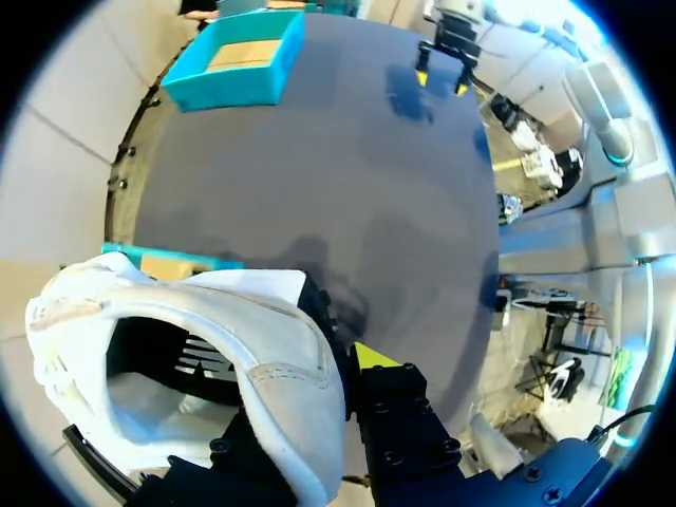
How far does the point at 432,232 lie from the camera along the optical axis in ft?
1.583

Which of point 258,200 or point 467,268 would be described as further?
point 467,268

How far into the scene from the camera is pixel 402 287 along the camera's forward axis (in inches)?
18.35

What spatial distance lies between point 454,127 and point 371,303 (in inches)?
22.36

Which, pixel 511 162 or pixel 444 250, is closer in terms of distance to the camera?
pixel 444 250

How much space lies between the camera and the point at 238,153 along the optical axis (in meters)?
0.438

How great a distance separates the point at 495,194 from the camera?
51.9cm

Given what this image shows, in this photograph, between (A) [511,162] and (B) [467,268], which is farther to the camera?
(A) [511,162]

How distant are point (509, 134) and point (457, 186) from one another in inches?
83.57

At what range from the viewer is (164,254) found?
0.917ft

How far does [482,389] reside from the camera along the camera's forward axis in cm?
130.5

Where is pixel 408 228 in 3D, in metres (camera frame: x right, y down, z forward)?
(0.160, -0.067, 0.475)

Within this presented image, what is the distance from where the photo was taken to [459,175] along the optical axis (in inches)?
19.86

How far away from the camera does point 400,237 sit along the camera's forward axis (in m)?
0.472

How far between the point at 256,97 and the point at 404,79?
450 millimetres

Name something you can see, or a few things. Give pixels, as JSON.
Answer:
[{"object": "white sneaker", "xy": [280, 369]}]

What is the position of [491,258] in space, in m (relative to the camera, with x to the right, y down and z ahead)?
(0.424, -0.002, 0.503)

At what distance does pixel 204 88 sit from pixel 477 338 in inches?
37.20
